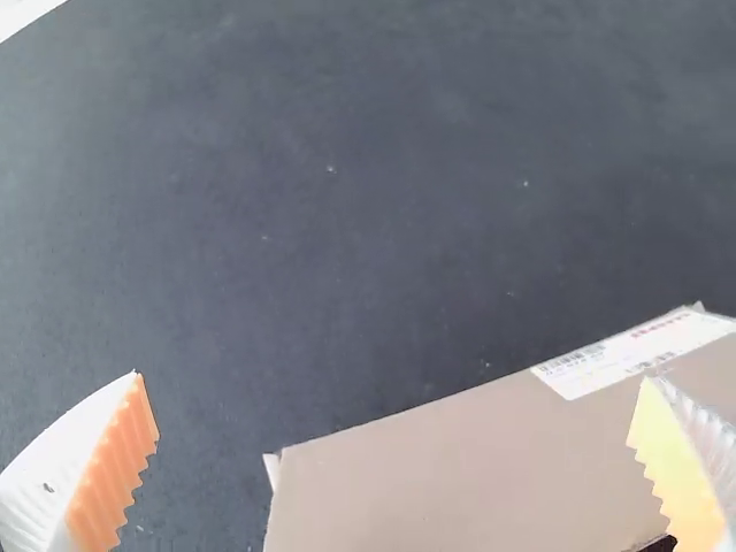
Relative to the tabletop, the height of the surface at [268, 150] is 0.0cm.
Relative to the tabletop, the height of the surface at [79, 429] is 19.9cm.
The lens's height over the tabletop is 29.8cm.
